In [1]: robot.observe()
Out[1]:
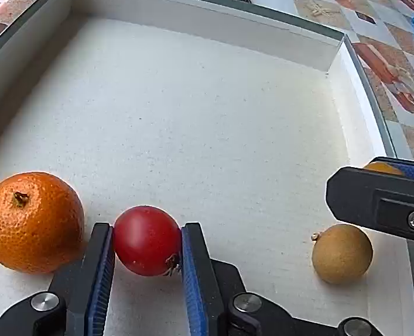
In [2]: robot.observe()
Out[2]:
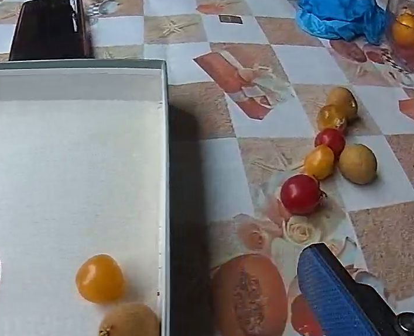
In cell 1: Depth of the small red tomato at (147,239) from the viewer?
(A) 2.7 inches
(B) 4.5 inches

(B) 4.5 inches

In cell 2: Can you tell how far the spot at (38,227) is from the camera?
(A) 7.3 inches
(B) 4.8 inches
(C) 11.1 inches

(A) 7.3 inches

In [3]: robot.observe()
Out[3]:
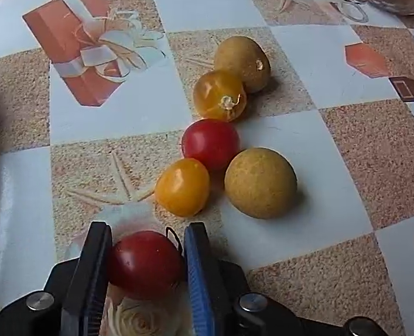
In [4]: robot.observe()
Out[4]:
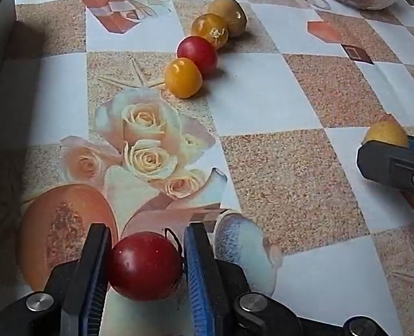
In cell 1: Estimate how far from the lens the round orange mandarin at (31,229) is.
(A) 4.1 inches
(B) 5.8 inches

(A) 4.1 inches

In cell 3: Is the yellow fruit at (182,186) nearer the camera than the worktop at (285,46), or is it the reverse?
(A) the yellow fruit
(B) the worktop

(A) the yellow fruit

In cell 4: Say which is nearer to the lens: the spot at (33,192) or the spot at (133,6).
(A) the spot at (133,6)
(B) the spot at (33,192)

(B) the spot at (33,192)

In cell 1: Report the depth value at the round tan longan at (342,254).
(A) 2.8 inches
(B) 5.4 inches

(B) 5.4 inches

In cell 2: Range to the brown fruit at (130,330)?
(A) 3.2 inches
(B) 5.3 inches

(B) 5.3 inches

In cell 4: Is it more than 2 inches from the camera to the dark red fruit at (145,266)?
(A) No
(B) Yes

(B) Yes

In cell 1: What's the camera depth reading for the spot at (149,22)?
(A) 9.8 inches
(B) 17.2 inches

(A) 9.8 inches

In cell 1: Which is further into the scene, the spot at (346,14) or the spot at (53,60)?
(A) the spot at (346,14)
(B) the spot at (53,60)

(A) the spot at (346,14)

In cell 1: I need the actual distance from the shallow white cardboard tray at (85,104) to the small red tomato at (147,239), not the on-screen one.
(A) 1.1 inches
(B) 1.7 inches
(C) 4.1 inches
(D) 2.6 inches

(C) 4.1 inches

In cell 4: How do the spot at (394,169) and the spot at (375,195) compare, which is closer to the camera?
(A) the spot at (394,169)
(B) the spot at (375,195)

(A) the spot at (394,169)

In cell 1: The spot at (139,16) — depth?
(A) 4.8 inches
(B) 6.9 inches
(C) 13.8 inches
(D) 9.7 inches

(D) 9.7 inches

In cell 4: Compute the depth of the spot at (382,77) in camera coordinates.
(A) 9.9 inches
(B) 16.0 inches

(A) 9.9 inches

